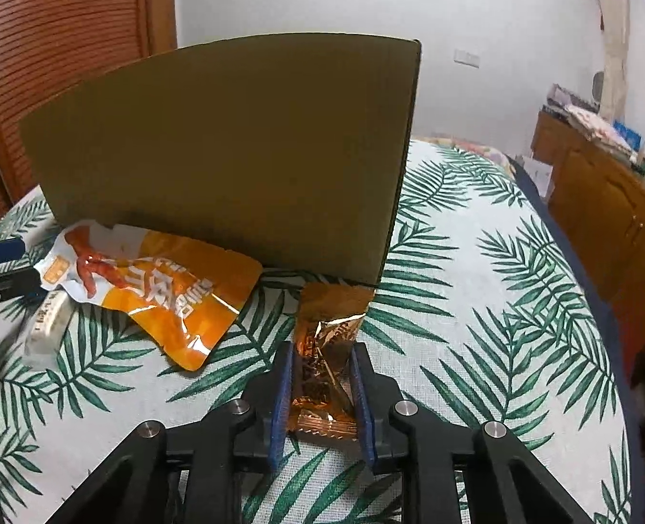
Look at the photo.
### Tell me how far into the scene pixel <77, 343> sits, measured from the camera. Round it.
Around 12 centimeters

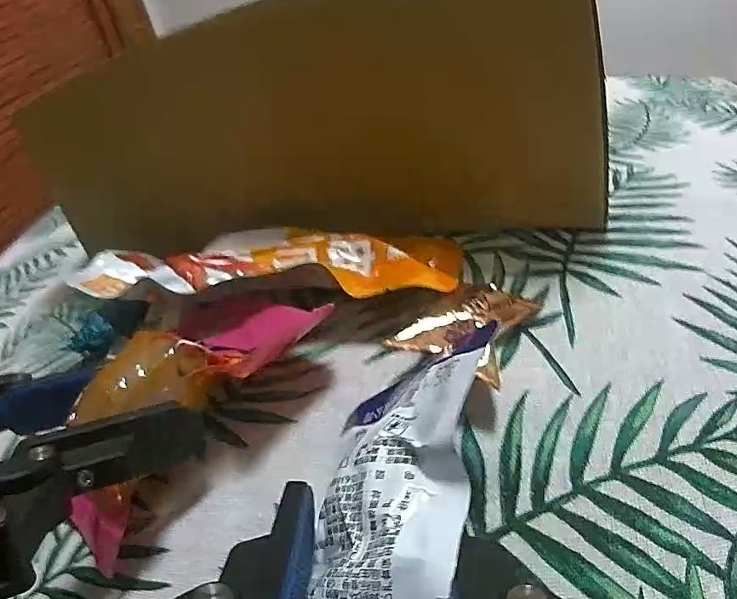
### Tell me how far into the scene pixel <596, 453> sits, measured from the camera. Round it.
Around 13 centimeters

